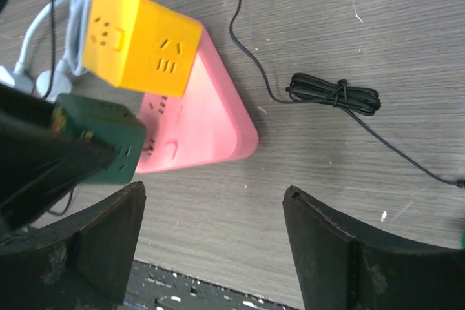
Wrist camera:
**Which side, left or right, should the arm veer to deliberately nudge the yellow cube adapter?**
left

**Hit the yellow cube adapter sideways toward the nearest side edge of the frame. Which way is that, left or right?**
left

